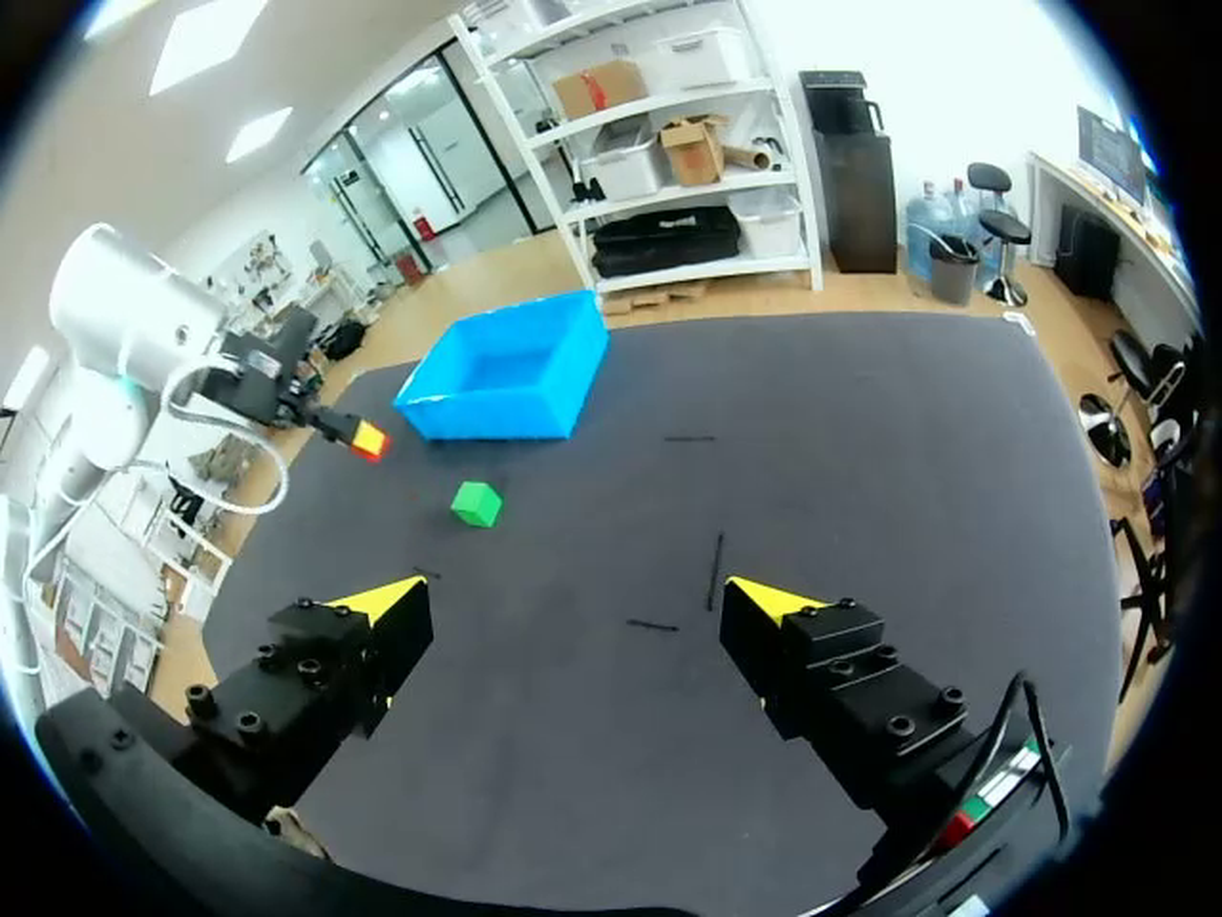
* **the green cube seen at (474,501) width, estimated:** 5cm
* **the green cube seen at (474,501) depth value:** 36cm
